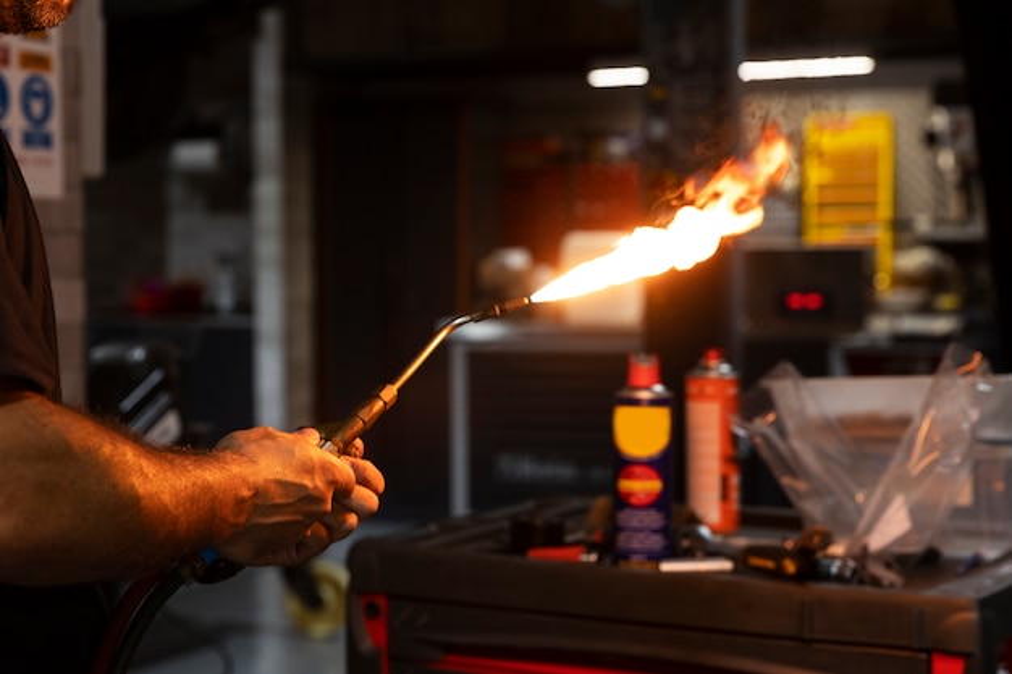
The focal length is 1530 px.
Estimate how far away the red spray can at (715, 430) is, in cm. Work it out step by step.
Edge pixels: (711, 347), (713, 530)
True size ≈ 27.4 cm
Size in pixels = √((713 − 711)² + (530 − 347)²) = 183 px
Distance = focal length × true size ÷ size in pixels = 1530 × 27.4 ÷ 183 = 229.1 cm
